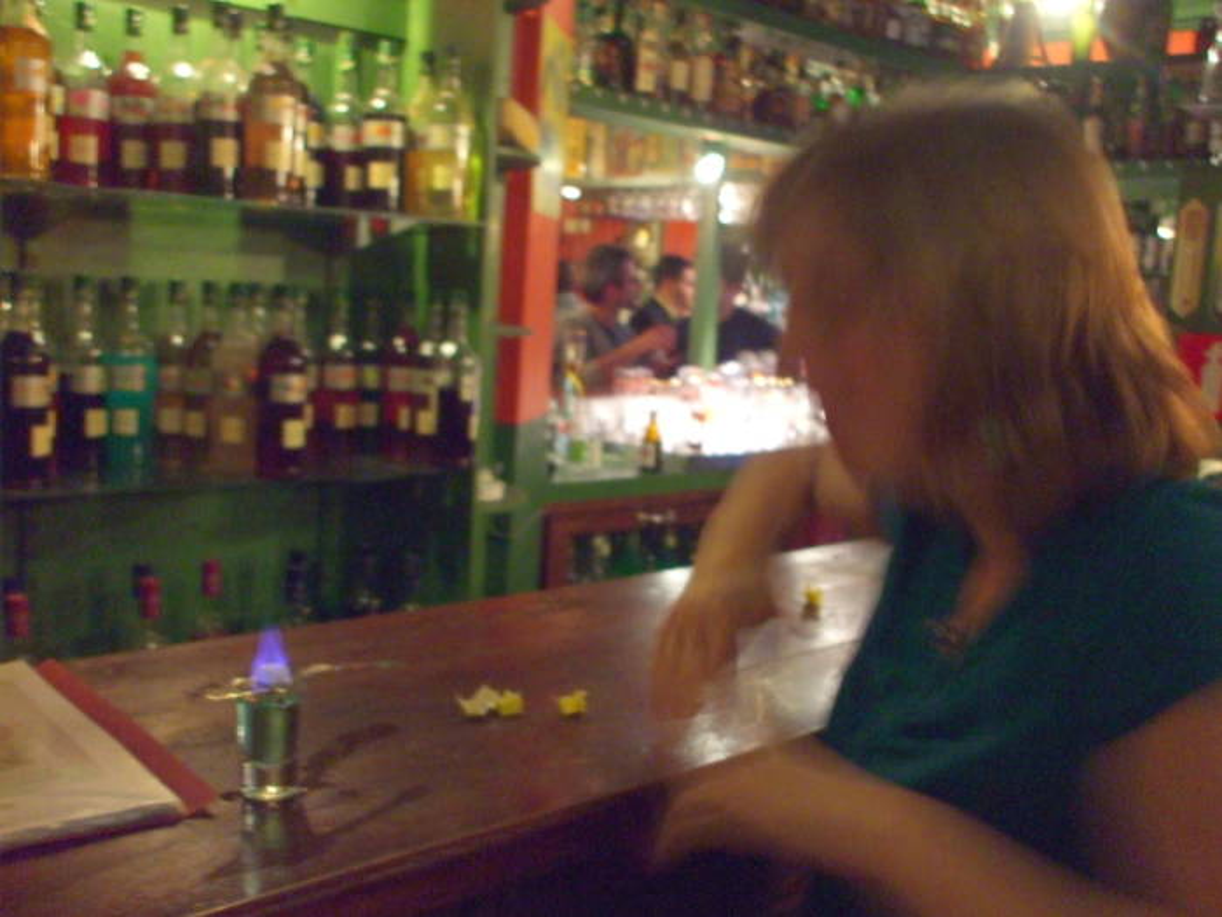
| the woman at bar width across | 1.2 feet |
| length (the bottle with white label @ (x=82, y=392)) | 1.0 feet |
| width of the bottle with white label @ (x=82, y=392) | 0.2 feet |
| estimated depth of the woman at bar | 4.7 feet |
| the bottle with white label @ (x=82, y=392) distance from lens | 9.3 feet |
